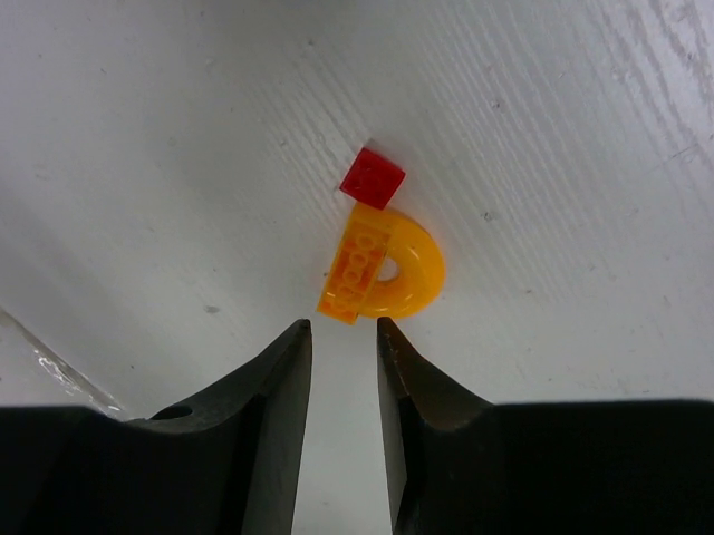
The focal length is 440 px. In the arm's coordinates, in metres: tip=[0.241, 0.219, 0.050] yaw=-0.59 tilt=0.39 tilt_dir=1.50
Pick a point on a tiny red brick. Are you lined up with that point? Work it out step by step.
Tiny red brick: at (373, 181)
Spot straight below the gripper: (354, 299)
Error right in the image ≈ 0.006 m
Error up in the image ≈ 0.045 m
Image right, in the arm's axes = (cos(yaw), sin(yaw)) = (cos(-0.59), sin(-0.59)) = (0.831, -0.556)
Image up, in the arm's axes = (-sin(yaw), cos(yaw)) = (0.556, 0.831)
Move = error right * image right + error up * image up = 0.006 * (0.831, -0.556) + 0.045 * (0.556, 0.831) = (0.030, 0.034) m
Target = tip + move = (0.241, 0.219) + (0.030, 0.034) = (0.271, 0.253) m
Distance to move = sqrt(0.030^2 + 0.034^2) = 0.045 m
Lined up (within 0.02 m)? 0.045 >= 0.02, so no
